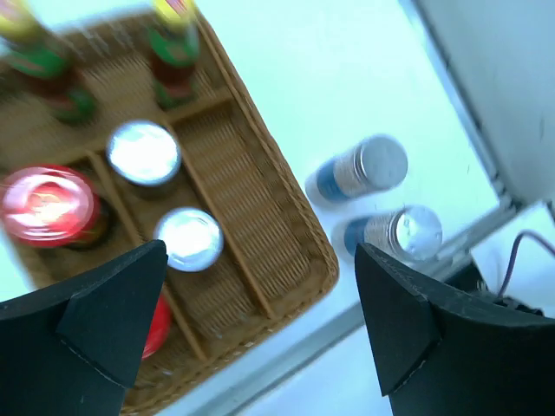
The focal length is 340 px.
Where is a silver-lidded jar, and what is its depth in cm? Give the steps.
Location: (192, 234)
Edges: (174, 209), (206, 268)
Apparent size = sqrt((206 - 174)^2 + (268 - 209)^2) = 67 px
Physical size ≈ 6.5 cm
Distance = focal length * physical size / apparent size = 340 * 6.5 / 67 = 33.0 cm
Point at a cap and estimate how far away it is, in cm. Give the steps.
Location: (417, 229)
Edges: (417, 205), (417, 260)
Apparent size = 260 - 205 = 55 px
Physical size ≈ 5.6 cm
Distance = focal length * physical size / apparent size = 340 * 5.6 / 55 = 34.6 cm
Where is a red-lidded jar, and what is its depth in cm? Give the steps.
Location: (53, 208)
Edges: (55, 246), (59, 165)
Apparent size = sqrt((59 - 55)^2 + (246 - 165)^2) = 81 px
Physical size ≈ 6.4 cm
Distance = focal length * physical size / apparent size = 340 * 6.4 / 81 = 26.9 cm
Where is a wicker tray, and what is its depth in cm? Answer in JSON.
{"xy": [276, 266], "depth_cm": 44.9}
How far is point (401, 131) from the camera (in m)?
0.545
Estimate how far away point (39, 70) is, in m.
0.277
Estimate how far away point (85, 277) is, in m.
0.100
